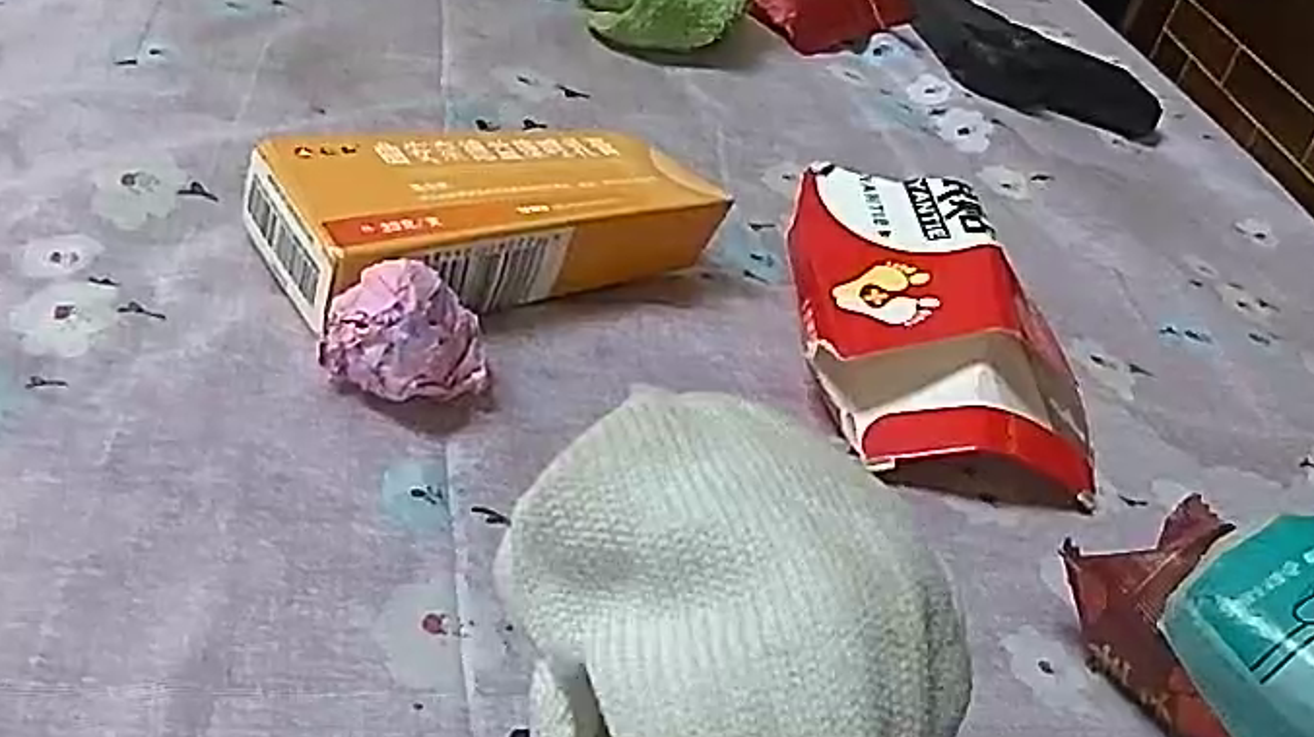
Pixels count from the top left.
To put the pink crumpled paper ball dead centre, is aiming the camera a bit more to the right the correct fix?
[A] yes [B] no
Answer: [B] no
Suppose the wrist-camera picture is spun 180 degrees. Of the torn red-and-white packet at (920, 328) or the white knit glove, which ends up closer to the image's top?
[A] the torn red-and-white packet [B] the white knit glove
Answer: [B] the white knit glove
Which image direction, left or right, takes a centred tool toward the pink crumpled paper ball?
[A] left [B] right
Answer: [A] left
